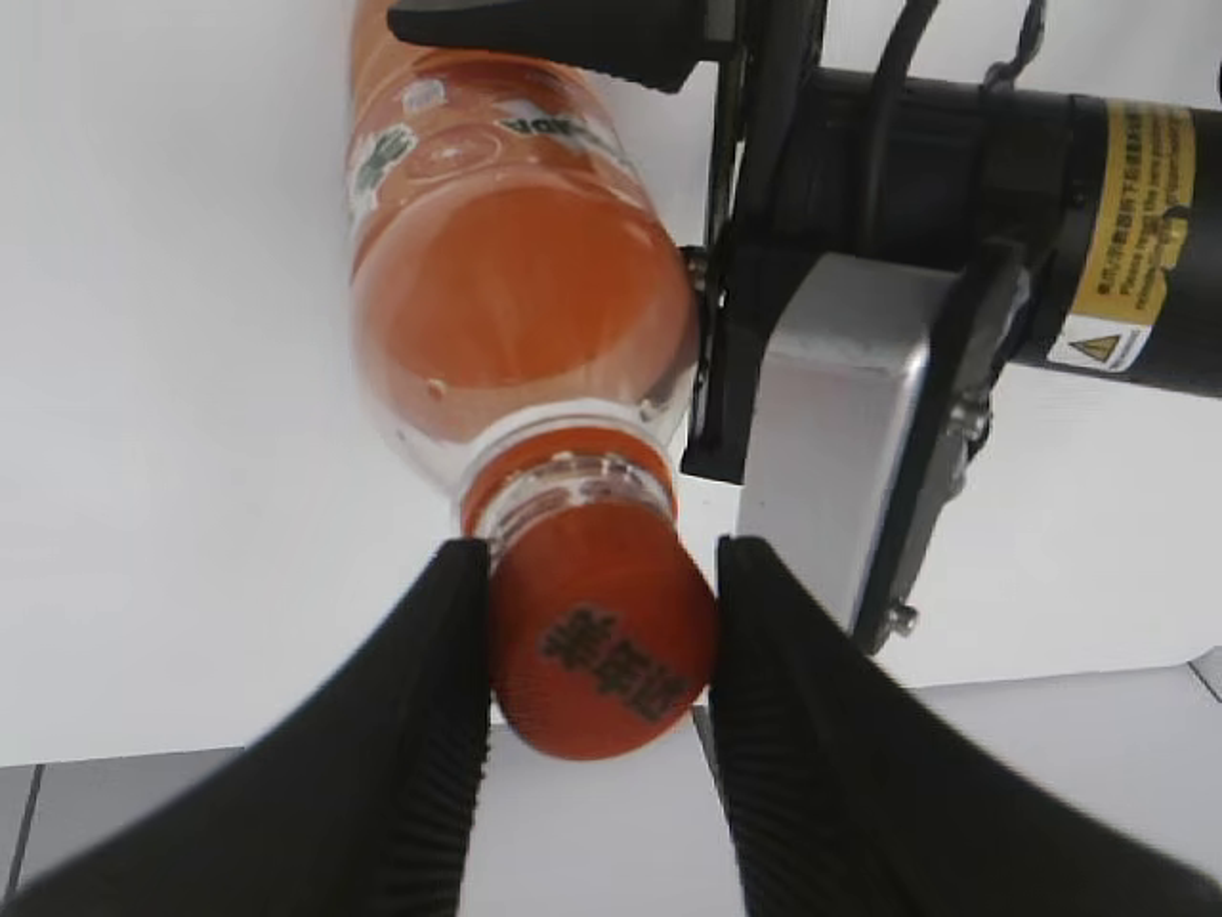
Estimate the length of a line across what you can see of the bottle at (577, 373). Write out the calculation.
Actual size ≈ 5.4 cm
Endpoints: (367, 386), (693, 367)
Apparent size = sqrt((693 - 367)^2 + (386 - 367)^2) = 327 px
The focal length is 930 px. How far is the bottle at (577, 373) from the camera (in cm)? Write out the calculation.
Depth = focal length * actual size / apparent size = 930 * 5.4 / 327 = 15.4 cm
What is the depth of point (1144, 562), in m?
0.58
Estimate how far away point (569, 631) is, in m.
0.11
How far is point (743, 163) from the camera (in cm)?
17.8
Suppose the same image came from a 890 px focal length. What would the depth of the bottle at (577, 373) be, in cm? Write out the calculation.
Depth = focal length * actual size / apparent size = 890 * 5.4 / 327 = 14.7 cm
